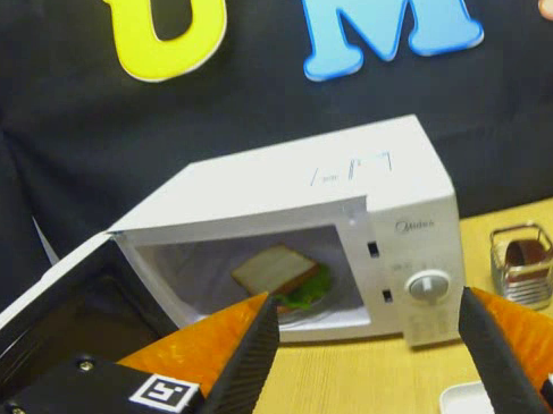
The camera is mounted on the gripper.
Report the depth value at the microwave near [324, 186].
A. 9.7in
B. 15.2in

B

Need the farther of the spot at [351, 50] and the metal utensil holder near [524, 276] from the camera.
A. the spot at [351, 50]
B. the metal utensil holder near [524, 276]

A

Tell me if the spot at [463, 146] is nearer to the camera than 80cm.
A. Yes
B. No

A

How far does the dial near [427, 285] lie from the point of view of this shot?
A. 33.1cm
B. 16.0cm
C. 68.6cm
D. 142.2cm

A

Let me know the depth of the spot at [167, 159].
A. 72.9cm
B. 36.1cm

A

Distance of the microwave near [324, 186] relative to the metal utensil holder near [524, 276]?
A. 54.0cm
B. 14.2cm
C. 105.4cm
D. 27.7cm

D

